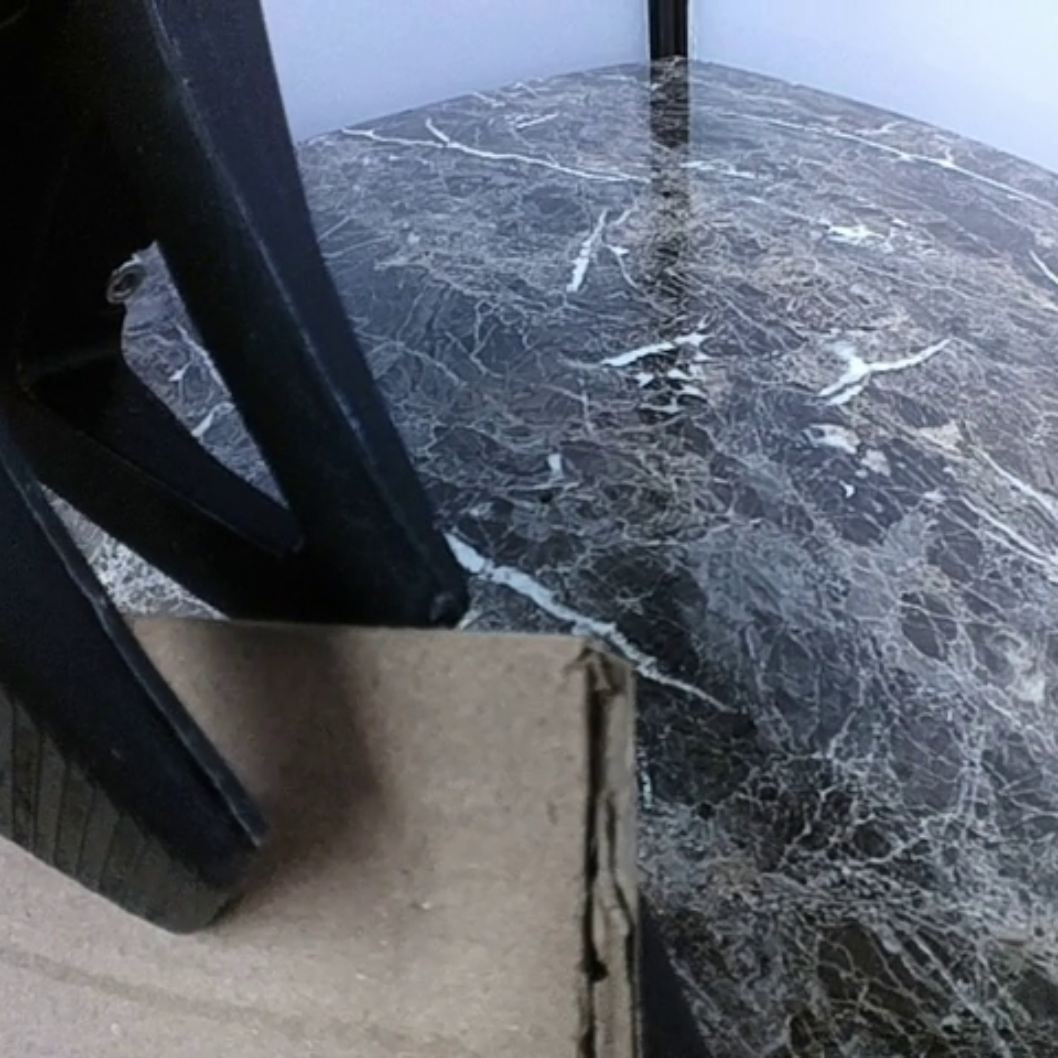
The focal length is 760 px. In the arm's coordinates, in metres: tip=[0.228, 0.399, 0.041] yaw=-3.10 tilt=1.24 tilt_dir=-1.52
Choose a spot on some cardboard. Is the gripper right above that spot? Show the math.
Cardboard: at (384, 838)
Going straight down, the gripper lands at: (583, 915)
Gap right in the picture ≈ -0.010 m
Gap up in the picture ≈ -0.011 m (measured parallel to the ground, though from here the point appears above the landing spot)
Picture right, in the arm's axes = (cos(yaw), sin(yaw)) = (cos(-3.10), sin(-3.10)) = (-0.999, -0.042)
Picture up, in the arm's axes = (-sin(yaw), cos(yaw)) = (0.042, -0.999)
Move = gap right × picture right + gap up × picture up = -0.010 × (-0.999, -0.042) + (-0.011) × (0.042, -0.999) = (0.010, 0.011) m
New position = tip + move = (0.228, 0.399) + (0.010, 0.011) = (0.238, 0.410) m
Length of the move = √(0.010² + 0.011²) = 0.015 m
Lined up (within 0.02 m)? 0.015 < 0.02, so yes
